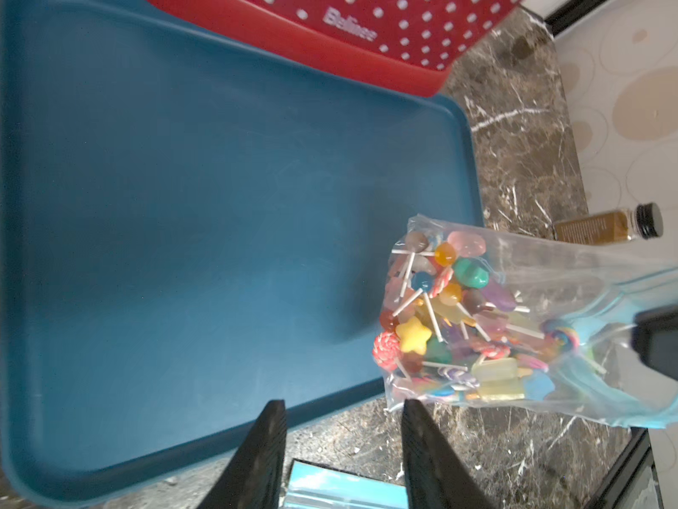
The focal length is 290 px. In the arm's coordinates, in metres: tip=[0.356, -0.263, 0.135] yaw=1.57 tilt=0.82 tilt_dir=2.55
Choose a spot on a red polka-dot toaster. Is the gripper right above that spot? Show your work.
Red polka-dot toaster: pixel (393, 45)
Spot straight below the gripper: (257, 363)
Gap right in the picture ≈ 0.084 m
Gap up in the picture ≈ 0.229 m
Picture right, in the arm's axes = (cos(yaw), sin(yaw)) = (cos(1.57), sin(1.57)) = (0.001, 1.000)
Picture up, in the arm's axes = (-sin(yaw), cos(yaw)) = (-1.000, 0.001)
Move = gap right × picture right + gap up × picture up = 0.084 × (0.001, 1.000) + 0.229 × (-1.000, 0.001) = (-0.229, 0.084) m
Goal = tip + move = (0.356, -0.263) + (-0.229, 0.084) = (0.127, -0.179) m
Length of the move = √((-0.229)² + 0.084²) = 0.244 m
Lined up (within 0.02 m)? 0.244 ≥ 0.02, so no
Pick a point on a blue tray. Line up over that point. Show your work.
Blue tray: pixel (212, 183)
Spot straight below the gripper: (257, 363)
Gap right in the picture ≈ -0.036 m
Gap up in the picture ≈ 0.111 m
Picture right, in the arm's axes = (cos(yaw), sin(yaw)) = (cos(1.57), sin(1.57)) = (0.001, 1.000)
Picture up, in the arm's axes = (-sin(yaw), cos(yaw)) = (-1.000, 0.001)
Move = gap right × picture right + gap up × picture up = -0.036 × (0.001, 1.000) + 0.111 × (-1.000, 0.001) = (-0.111, -0.036) m
Goal = tip + move = (0.356, -0.263) + (-0.111, -0.036) = (0.245, -0.299) m
Length of the move = √((-0.111)² + (-0.036)²) = 0.117 m
Lined up already (within 0.02 m)? 0.117 ≥ 0.02, so no
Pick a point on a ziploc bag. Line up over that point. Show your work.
Ziploc bag: pixel (509, 313)
Spot straight below the gripper: (257, 363)
Gap right in the picture ≈ 0.105 m
Gap up in the picture ≈ 0.030 m
Picture right, in the arm's axes = (cos(yaw), sin(yaw)) = (cos(1.57), sin(1.57)) = (0.001, 1.000)
Picture up, in the arm's axes = (-sin(yaw), cos(yaw)) = (-1.000, 0.001)
Move = gap right × picture right + gap up × picture up = 0.105 × (0.001, 1.000) + 0.030 × (-1.000, 0.001) = (-0.030, 0.105) m
Goal = tip + move = (0.356, -0.263) + (-0.030, 0.105) = (0.326, -0.158) m
Length of the move = √((-0.030)² + 0.105²) = 0.109 m
Lined up already (within 0.02 m)? 0.109 ≥ 0.02, so no
